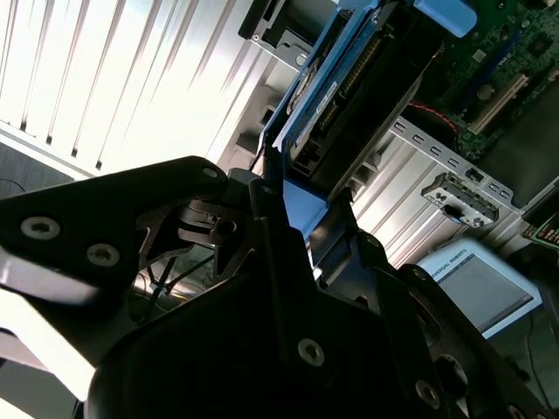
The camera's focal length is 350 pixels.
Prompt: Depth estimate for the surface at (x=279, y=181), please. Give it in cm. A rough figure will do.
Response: 13 centimeters.

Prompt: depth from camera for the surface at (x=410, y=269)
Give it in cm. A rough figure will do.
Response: 12 centimeters.

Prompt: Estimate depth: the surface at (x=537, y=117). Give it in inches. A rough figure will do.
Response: 17 inches.

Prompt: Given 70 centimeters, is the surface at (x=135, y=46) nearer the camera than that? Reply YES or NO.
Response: YES.

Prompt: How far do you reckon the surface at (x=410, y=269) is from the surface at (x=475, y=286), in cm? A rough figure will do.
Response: 56 centimeters.

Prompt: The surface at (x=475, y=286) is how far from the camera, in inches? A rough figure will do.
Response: 23 inches.

